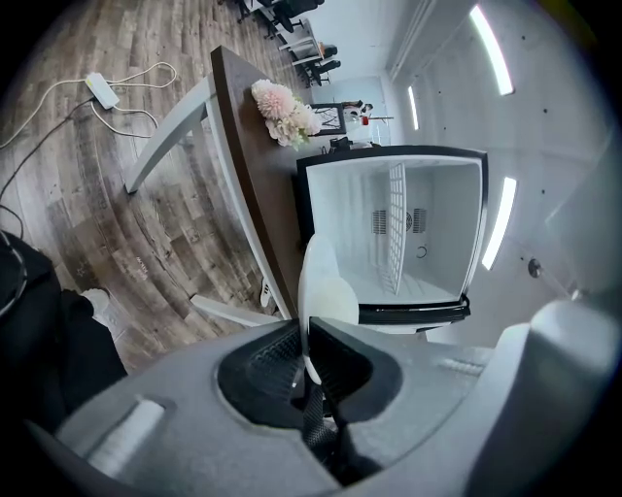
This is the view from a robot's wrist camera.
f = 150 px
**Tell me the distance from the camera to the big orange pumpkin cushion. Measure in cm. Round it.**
not in the image

**Tell me the distance between the surface at column 421, row 203 and the surface at column 218, row 321. Measure in cm. Round it.**
137 centimetres

**How far does the camera sit from the surface at column 234, row 249? Measure in cm. Round it.**
112 centimetres

